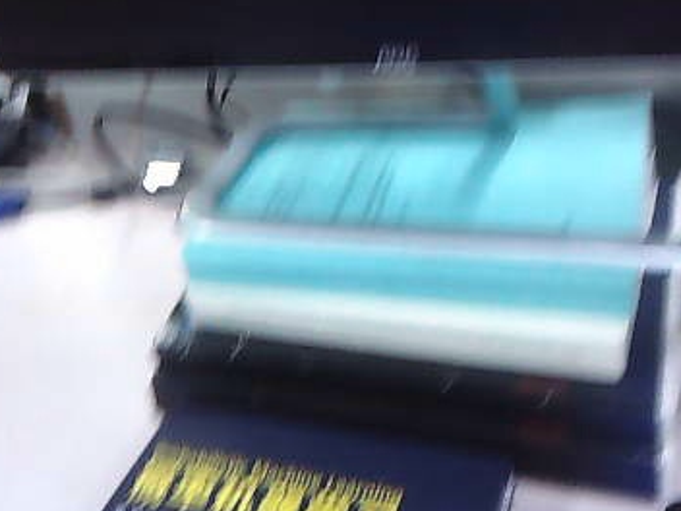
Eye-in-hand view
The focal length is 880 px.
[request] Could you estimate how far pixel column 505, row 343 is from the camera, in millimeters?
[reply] Approximately 464 mm
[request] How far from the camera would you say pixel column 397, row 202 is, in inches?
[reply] Approximately 20.3 in
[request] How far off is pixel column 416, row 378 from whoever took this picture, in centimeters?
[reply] Approximately 47.4 cm
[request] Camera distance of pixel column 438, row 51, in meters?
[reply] Approximately 0.460 m
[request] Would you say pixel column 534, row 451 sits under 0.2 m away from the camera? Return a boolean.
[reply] False
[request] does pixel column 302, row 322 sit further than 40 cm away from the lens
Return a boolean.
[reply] True
